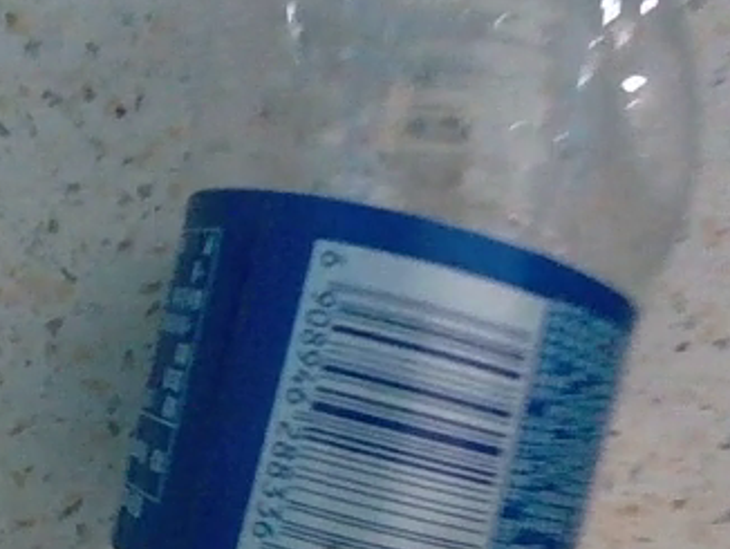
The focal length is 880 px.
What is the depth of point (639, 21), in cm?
15.6
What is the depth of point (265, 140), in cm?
13.8
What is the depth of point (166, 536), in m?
0.09
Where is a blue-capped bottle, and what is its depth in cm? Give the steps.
Location: (446, 135)
Endpoints: (163, 336), (605, 421)
Size in the image = √((605 - 163)² + (421 - 336)²) = 450 px
Actual size ≈ 4.9 cm
Depth = focal length · actual size / size in the image = 880 · 4.9 / 450 = 9.6 cm
